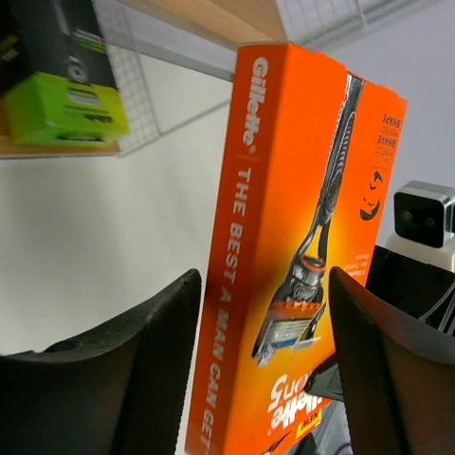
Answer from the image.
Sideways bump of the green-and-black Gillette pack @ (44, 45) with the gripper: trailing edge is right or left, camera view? right
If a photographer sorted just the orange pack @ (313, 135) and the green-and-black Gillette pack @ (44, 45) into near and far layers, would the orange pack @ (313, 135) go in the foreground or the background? the foreground
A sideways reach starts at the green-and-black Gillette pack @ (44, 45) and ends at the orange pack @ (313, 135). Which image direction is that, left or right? right
